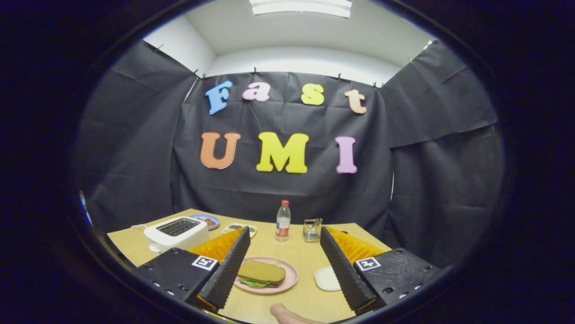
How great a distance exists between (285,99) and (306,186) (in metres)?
0.789

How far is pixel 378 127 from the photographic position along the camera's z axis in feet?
3.318

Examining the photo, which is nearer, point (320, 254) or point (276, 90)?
point (320, 254)

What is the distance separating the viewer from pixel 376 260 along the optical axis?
5.8 cm

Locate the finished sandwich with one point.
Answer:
[261, 274]

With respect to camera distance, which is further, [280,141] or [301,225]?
[280,141]

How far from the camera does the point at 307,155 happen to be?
102.7 cm

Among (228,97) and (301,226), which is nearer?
(301,226)

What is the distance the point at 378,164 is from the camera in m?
0.977

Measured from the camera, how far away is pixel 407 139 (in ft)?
2.598

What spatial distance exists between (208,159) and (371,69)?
1911 millimetres

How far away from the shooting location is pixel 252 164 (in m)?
1.003

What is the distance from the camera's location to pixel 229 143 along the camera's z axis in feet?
3.305

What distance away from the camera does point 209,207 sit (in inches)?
35.58

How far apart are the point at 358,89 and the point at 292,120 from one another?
74.3 centimetres

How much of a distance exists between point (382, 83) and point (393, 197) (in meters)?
1.268

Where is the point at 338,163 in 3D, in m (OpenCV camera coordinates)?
(0.341, -0.012, 1.011)

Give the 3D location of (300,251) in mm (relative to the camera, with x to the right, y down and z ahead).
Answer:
(36, 416, 502)
